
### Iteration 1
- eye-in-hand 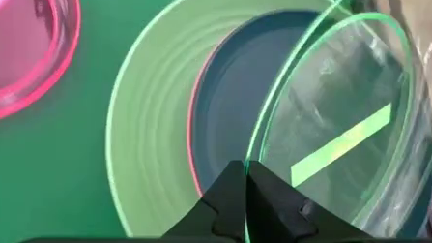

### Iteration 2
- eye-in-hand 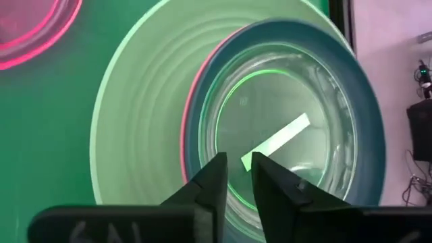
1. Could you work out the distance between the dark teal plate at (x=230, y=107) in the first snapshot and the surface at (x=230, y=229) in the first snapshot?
16.5 cm.
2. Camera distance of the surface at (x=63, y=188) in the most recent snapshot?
14.9 cm.
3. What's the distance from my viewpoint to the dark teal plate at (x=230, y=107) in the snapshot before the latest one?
22.3 cm.
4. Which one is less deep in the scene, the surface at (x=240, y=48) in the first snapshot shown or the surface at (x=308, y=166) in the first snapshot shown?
The surface at (x=308, y=166) in the first snapshot shown.
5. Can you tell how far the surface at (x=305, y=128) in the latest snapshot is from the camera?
20.1 cm.
